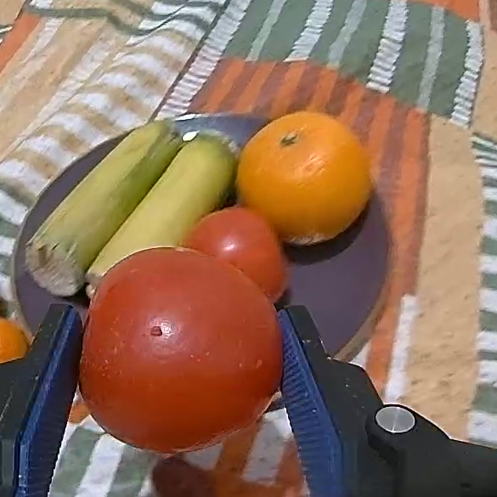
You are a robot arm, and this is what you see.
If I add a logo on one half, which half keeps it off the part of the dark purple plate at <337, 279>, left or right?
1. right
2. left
2

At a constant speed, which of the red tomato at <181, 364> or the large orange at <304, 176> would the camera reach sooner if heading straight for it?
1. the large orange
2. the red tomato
2

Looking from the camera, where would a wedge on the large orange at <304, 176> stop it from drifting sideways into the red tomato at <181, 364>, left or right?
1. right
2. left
2

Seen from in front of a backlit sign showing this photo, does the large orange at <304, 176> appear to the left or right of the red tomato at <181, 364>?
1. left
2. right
2

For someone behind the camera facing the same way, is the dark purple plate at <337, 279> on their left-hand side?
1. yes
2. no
2

